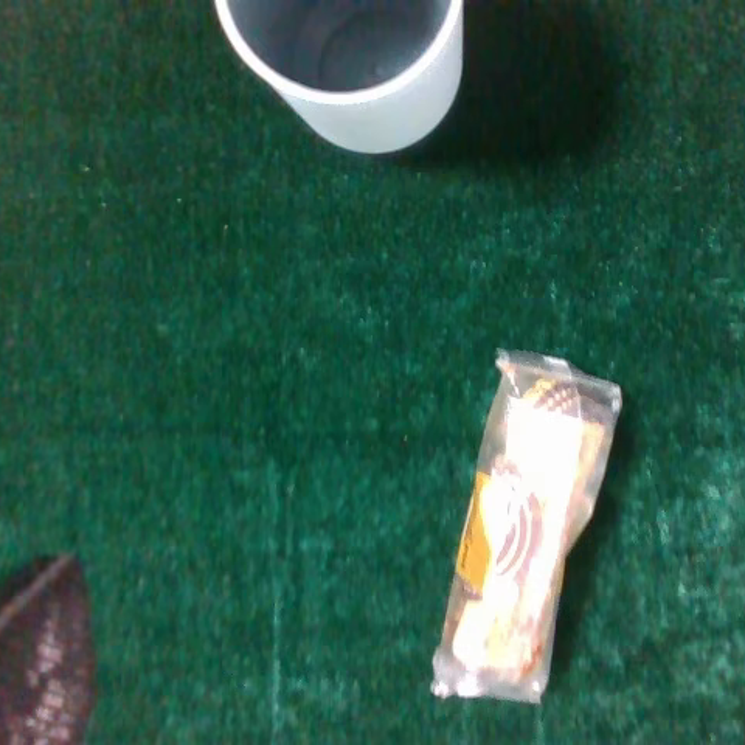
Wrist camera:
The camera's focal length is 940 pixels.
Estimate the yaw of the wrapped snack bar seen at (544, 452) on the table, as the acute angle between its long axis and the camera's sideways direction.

79°.

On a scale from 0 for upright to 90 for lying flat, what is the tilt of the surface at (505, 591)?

88°.

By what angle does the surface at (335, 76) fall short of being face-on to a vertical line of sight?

1°.

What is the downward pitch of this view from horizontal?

84°.

